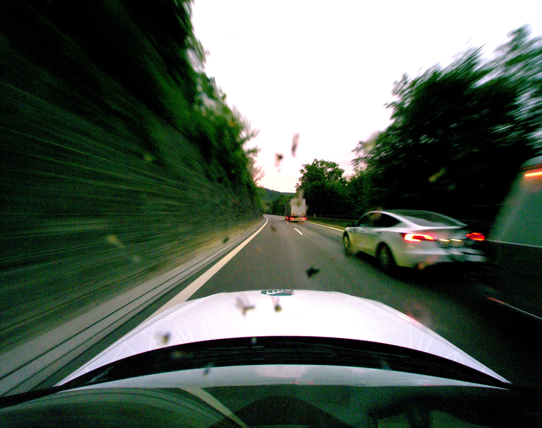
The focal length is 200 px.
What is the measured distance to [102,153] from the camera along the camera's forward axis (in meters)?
4.13

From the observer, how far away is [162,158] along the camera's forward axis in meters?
6.47

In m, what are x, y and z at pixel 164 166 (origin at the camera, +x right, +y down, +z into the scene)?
(-3.51, -1.47, 6.47)

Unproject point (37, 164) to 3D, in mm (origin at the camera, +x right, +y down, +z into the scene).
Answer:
(-3408, -683, 2914)

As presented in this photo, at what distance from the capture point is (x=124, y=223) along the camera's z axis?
4.21 meters

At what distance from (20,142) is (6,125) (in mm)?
213

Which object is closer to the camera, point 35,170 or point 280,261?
point 35,170

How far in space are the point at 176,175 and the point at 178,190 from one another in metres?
0.51

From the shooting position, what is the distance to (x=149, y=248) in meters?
4.77

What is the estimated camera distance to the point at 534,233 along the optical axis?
2.36 m

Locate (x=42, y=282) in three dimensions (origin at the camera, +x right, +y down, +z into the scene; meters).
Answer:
(-3.00, 0.88, 2.62)

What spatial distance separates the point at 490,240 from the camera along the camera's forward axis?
11.6 feet

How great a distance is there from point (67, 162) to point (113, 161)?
99 centimetres

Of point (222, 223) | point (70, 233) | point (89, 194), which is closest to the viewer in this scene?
point (70, 233)

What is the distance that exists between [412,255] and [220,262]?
199 inches

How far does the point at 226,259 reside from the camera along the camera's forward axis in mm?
6803

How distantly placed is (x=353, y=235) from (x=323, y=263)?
2061 mm

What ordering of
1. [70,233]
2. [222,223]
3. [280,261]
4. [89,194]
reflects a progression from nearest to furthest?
[70,233] → [89,194] → [280,261] → [222,223]

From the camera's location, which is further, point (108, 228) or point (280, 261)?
point (280, 261)

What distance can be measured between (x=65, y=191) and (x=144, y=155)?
2.59 meters

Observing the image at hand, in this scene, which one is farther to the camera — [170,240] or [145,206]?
[170,240]

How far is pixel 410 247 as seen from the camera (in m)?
4.16

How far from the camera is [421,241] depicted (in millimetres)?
3953
